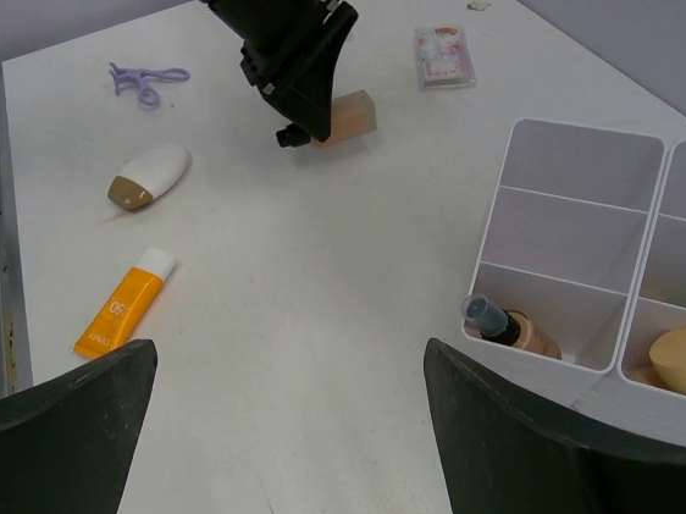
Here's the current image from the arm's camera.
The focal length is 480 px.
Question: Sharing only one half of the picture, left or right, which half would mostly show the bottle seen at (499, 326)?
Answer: right

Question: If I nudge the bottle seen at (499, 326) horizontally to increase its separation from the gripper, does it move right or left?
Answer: right

